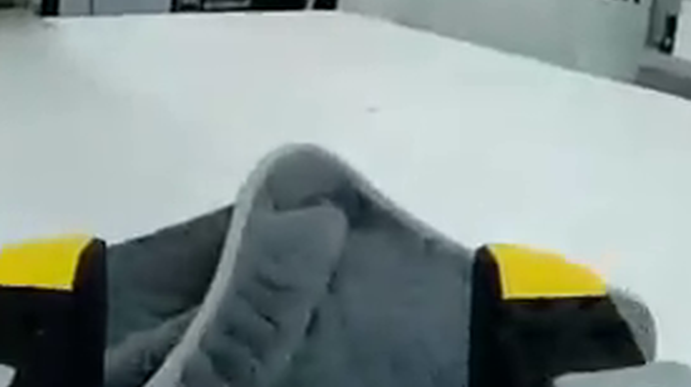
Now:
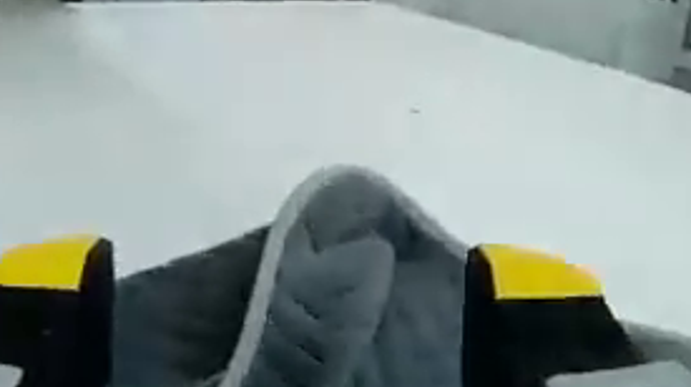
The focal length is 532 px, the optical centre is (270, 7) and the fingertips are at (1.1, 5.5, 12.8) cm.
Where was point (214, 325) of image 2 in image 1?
[191, 283]
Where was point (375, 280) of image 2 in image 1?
[329, 239]
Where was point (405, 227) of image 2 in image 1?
[356, 198]
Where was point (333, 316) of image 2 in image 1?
[292, 265]
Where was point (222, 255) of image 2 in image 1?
[197, 226]
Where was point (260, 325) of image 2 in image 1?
[229, 269]
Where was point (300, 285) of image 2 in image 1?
[263, 241]
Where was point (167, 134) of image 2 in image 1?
[144, 134]
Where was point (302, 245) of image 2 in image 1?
[265, 209]
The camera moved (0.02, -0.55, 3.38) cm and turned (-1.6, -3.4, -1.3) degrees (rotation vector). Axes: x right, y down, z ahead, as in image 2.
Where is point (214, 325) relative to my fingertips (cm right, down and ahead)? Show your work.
Match in image 1: (191, 283)
Lens distortion: too large to triangulate
Estimated depth ≈ 18.6 cm
Right of the camera ≈ -2.2 cm
Down from the camera ≈ 12.8 cm
Offset = (right, down, depth) − fingertips = (-2.2, 12.8, 18.6) − (1.1, 5.5, 12.8) = (-3.3, 7.3, 5.8) cm
Is that point where the fingertips would close? no
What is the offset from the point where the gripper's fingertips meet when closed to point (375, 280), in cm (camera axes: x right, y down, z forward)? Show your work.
Match in image 1: (329, 239)
Lens distortion: too large to triangulate
Estimated depth ≈ 18.9 cm
Right of the camera ≈ 4.2 cm
Down from the camera ≈ 10.9 cm
Offset = (right, down, depth) − fingertips = (4.2, 10.9, 18.9) − (1.1, 5.5, 12.8) = (3.1, 5.4, 6.1) cm
Is that point where the fingertips would close? no
